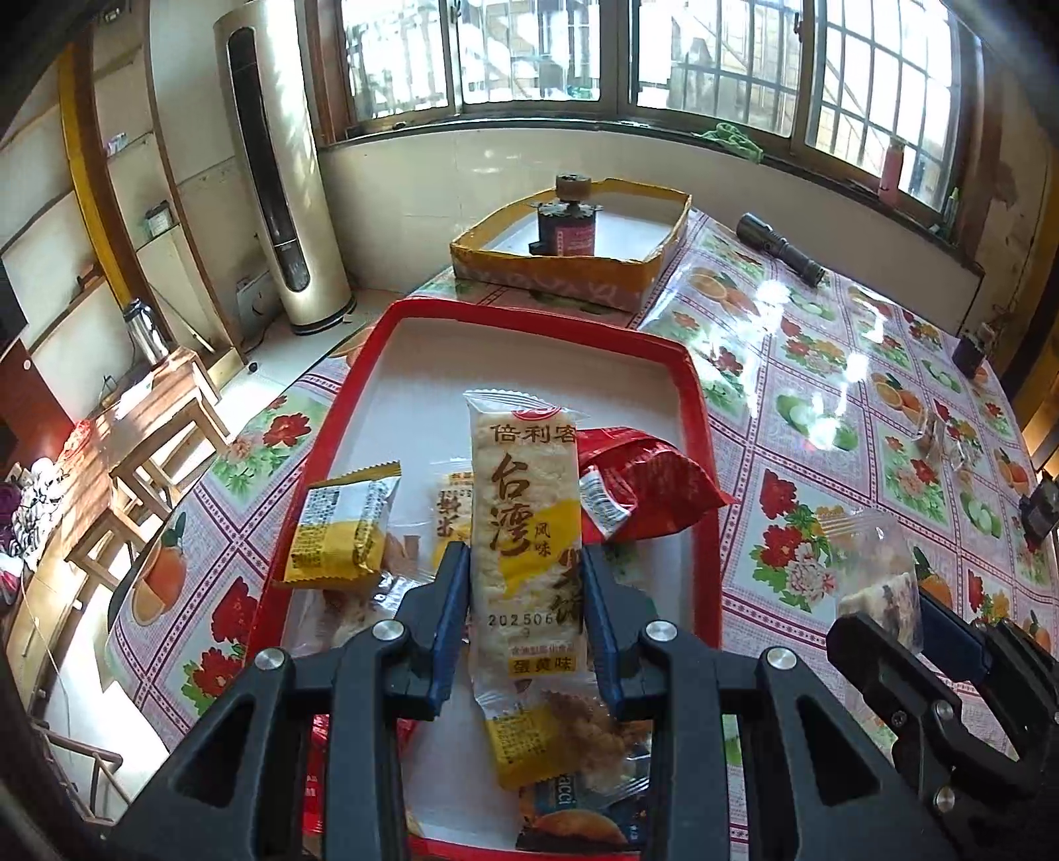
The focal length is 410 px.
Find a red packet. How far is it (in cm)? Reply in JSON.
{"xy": [652, 491], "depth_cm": 16.5}
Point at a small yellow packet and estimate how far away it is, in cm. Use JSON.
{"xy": [345, 524], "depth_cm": 15.5}
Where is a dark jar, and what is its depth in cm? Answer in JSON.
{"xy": [566, 226], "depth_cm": 33.7}
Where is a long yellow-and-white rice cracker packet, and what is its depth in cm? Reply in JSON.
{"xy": [527, 530], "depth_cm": 11.7}
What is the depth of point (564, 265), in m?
0.297
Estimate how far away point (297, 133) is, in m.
1.101
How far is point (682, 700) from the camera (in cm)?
5.9
